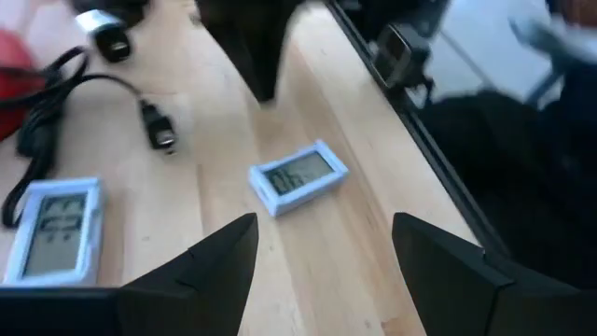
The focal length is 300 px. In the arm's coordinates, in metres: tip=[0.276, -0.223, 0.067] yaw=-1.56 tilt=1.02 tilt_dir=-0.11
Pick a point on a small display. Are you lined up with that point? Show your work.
Small display: pixel (57, 234)
Where the gripper would land, going straight down: (291, 289)
Error right in the picture ≈ -0.125 m
Error up in the picture ≈ 0.016 m
Picture right, in the arm's axes = (cos(yaw), sin(yaw)) = (cos(-1.56), sin(-1.56)) = (0.011, -1.000)
Picture up, in the arm's axes = (-sin(yaw), cos(yaw)) = (1.000, 0.011)
Move = error right · picture right + error up · picture up = -0.125 · (0.011, -1.000) + 0.016 · (1.000, 0.011) = (0.015, 0.125) m
Target = tip + move = (0.276, -0.223) + (0.015, 0.125) = (0.291, -0.098) m
Length of the move = √(0.015² + 0.125²) = 0.126 m
Lined up (within 0.02 m)? 0.126 ≥ 0.02, so no
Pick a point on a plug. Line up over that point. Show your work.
Plug: pixel (160, 132)
Where the gripper would land, going straight down: (291, 289)
Error right in the picture ≈ -0.095 m
Error up in the picture ≈ 0.094 m
Picture right, in the arm's axes = (cos(yaw), sin(yaw)) = (cos(-1.56), sin(-1.56)) = (0.011, -1.000)
Picture up, in the arm's axes = (-sin(yaw), cos(yaw)) = (1.000, 0.011)
Move = error right · picture right + error up · picture up = -0.095 · (0.011, -1.000) + 0.094 · (1.000, 0.011) = (0.093, 0.096) m
Target = tip + move = (0.276, -0.223) + (0.093, 0.096) = (0.369, -0.127) m
Length of the move = √(0.093² + 0.096²) = 0.134 m
Lined up to begin with (within 0.02 m)? 0.134 ≥ 0.02, so no
